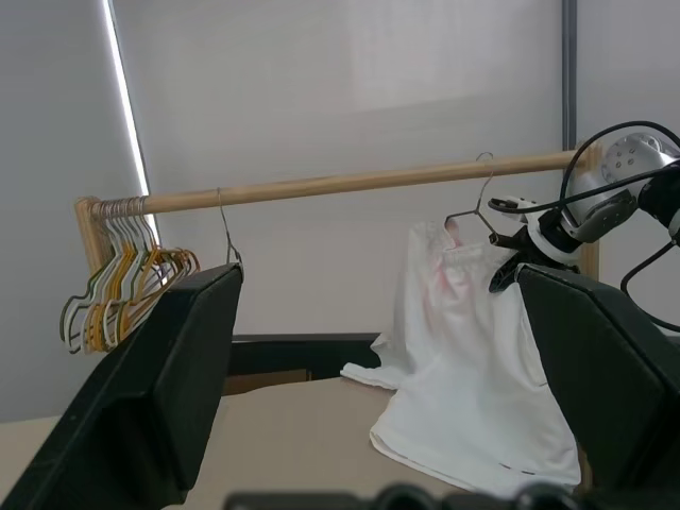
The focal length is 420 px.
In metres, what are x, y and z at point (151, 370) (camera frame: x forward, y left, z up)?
(0.063, 0.029, -0.018)

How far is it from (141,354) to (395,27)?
3.759 ft

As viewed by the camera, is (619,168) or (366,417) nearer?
(619,168)

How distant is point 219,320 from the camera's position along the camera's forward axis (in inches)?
3.36

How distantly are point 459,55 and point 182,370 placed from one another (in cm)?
113.9

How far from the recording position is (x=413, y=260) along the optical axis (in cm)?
65.9

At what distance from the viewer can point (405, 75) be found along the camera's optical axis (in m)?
1.063

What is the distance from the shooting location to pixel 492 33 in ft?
3.304

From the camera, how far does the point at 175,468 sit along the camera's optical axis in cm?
7.0

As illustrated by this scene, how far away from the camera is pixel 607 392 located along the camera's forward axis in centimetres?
7.2

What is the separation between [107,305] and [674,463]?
2.102ft

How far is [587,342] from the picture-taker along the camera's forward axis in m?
0.077

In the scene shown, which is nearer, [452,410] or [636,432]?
[636,432]

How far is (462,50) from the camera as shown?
102.7cm

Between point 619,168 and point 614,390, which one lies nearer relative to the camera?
point 614,390

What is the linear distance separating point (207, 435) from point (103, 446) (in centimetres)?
2.2

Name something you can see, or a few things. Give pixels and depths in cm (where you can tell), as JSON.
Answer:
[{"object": "wire hanger", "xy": [477, 209]}, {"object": "shorts", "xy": [468, 371], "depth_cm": 58.5}]

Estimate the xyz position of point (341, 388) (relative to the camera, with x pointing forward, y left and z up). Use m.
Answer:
(0.663, -0.002, -0.213)
